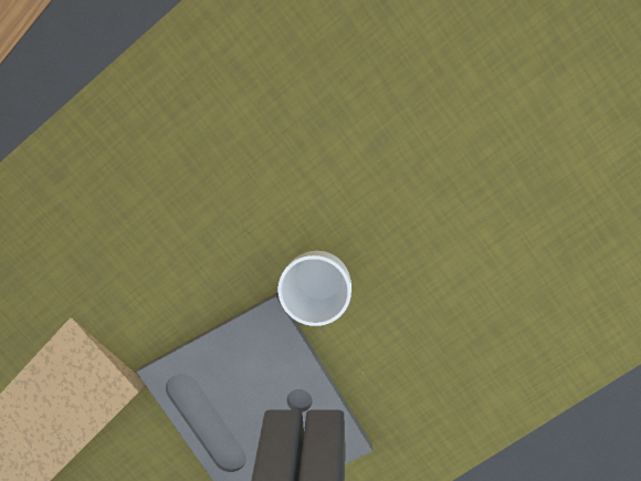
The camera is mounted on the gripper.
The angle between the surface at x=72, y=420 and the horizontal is 11°.
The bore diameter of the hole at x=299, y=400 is 1.8 cm.
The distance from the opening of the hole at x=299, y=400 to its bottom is 0.7 cm.
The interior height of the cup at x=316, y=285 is 3.3 cm.
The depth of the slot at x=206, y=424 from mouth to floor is 0.4 cm.
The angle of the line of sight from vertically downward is 13°.
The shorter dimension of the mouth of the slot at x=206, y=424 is 2.5 cm.
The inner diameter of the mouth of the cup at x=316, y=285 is 4.2 cm.
